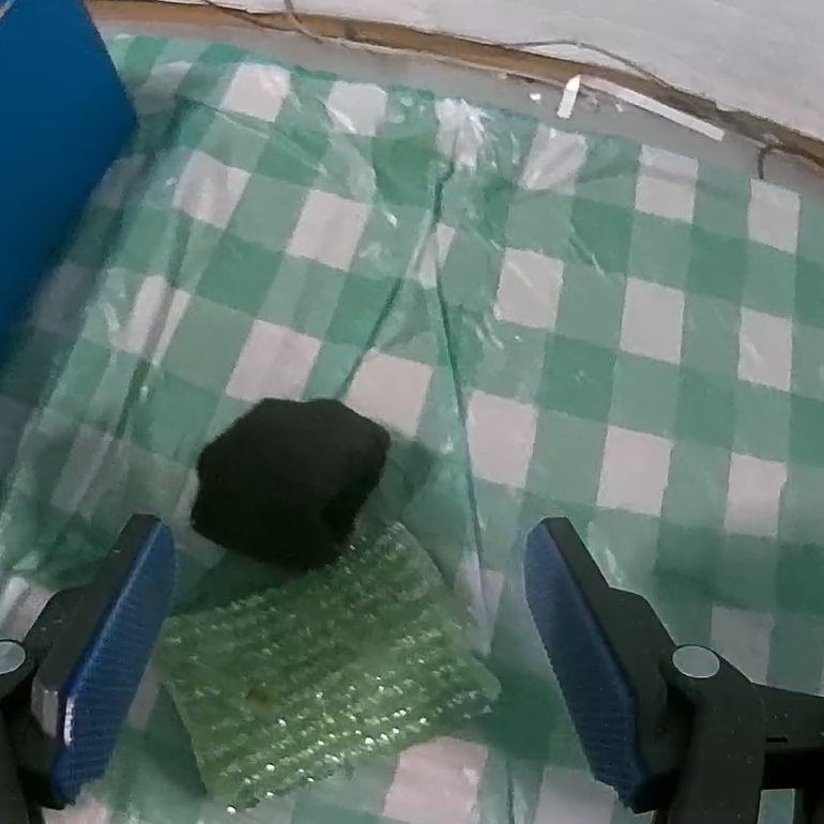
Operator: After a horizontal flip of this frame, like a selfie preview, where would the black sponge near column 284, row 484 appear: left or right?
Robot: right
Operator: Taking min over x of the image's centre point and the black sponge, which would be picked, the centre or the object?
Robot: the object
